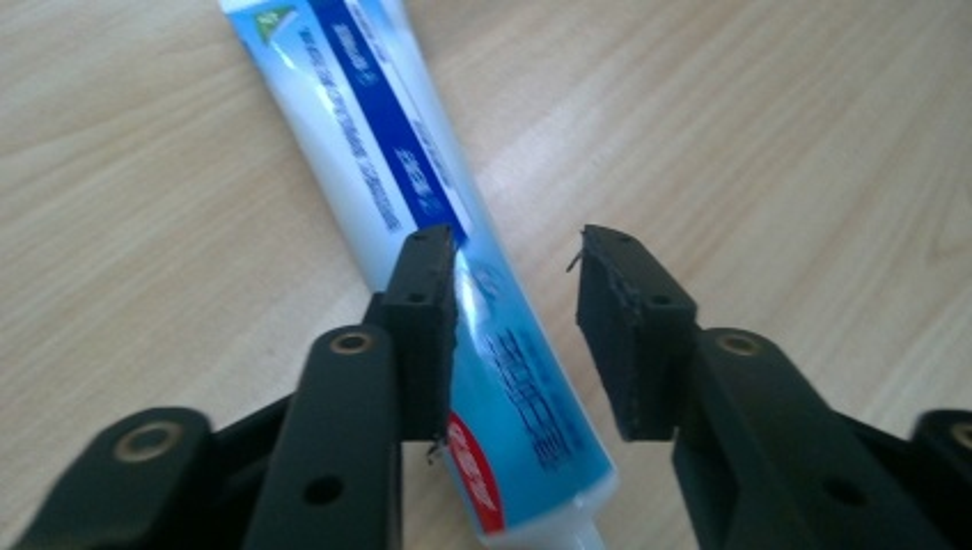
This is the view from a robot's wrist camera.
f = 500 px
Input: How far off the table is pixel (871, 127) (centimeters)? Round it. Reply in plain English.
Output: It's 0 centimetres up.
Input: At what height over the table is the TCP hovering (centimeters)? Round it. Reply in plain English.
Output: The tips are 4 centimetres up.
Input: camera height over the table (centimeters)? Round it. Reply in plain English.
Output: It's 15 centimetres up.
